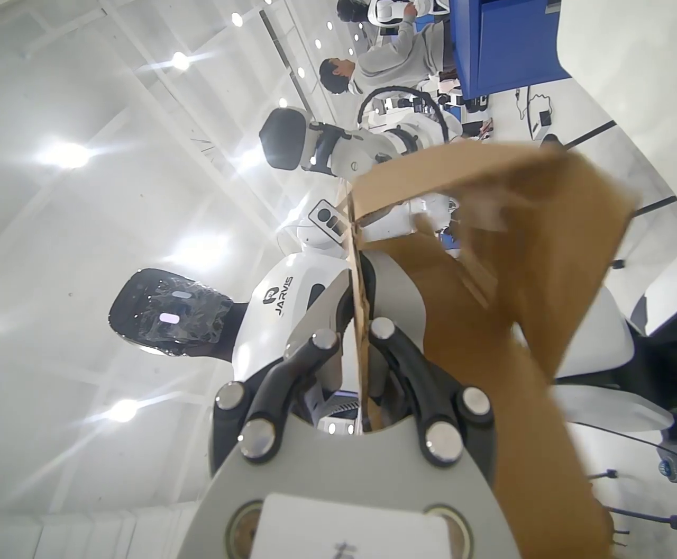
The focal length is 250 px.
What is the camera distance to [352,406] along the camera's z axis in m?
0.42

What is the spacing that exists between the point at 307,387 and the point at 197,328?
0.48 meters

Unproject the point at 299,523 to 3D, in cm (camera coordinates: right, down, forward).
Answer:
(-0.9, 4.8, 4.4)

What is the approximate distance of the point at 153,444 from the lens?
306.6cm

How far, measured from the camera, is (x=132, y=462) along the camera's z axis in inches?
113.49

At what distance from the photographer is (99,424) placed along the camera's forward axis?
265.5cm

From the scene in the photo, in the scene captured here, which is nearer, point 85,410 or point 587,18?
point 587,18

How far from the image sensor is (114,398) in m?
2.78

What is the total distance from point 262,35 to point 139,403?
5951 mm

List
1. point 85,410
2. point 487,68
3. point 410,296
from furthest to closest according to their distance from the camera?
point 85,410, point 487,68, point 410,296

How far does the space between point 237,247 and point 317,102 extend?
3600 millimetres

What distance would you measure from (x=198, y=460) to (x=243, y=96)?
5665 mm

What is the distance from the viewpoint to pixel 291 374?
76mm

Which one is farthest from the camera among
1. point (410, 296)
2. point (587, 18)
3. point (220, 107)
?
point (220, 107)

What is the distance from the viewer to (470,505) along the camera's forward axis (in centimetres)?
4.7

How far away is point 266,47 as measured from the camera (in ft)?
13.88

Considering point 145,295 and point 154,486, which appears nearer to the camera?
point 145,295

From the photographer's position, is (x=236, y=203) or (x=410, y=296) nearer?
(x=410, y=296)

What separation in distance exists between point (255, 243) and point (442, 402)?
14.564 feet

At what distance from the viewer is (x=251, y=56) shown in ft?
13.26

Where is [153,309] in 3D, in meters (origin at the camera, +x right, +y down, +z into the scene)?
(-0.363, 0.082, 0.455)

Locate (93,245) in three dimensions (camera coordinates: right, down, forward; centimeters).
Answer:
(-286.8, -23.7, 264.9)

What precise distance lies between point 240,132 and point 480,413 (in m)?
4.84
